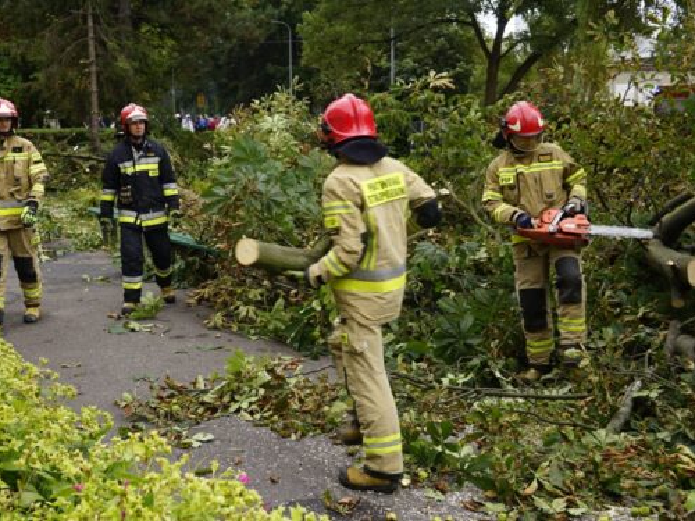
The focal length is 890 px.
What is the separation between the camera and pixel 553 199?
18.8 ft

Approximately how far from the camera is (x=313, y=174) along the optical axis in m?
7.64

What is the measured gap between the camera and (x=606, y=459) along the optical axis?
13.3ft

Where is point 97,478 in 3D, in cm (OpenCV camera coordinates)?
(-71, 62, 258)

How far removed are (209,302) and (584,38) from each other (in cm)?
846

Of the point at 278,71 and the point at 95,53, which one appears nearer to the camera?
the point at 95,53

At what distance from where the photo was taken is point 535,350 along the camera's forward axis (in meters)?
5.81

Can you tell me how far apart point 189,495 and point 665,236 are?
429 centimetres

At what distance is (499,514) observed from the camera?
146 inches

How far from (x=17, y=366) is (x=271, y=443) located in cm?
139

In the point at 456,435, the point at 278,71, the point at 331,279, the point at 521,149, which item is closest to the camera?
the point at 331,279

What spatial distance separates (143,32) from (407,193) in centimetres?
2492

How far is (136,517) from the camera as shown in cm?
231

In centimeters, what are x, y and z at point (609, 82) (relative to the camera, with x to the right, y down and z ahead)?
(208, -141, 695)

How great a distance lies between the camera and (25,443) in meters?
3.05

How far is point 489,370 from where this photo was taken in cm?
582

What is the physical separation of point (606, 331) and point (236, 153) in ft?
11.7

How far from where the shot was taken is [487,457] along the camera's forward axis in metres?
3.98

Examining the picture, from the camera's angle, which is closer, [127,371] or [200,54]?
[127,371]

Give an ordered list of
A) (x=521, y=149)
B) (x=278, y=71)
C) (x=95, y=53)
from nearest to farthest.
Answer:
(x=521, y=149) < (x=95, y=53) < (x=278, y=71)

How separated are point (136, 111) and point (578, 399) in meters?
4.56

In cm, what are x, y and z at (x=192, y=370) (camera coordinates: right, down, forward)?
(-105, 75, 615)

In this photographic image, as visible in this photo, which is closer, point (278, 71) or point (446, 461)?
point (446, 461)
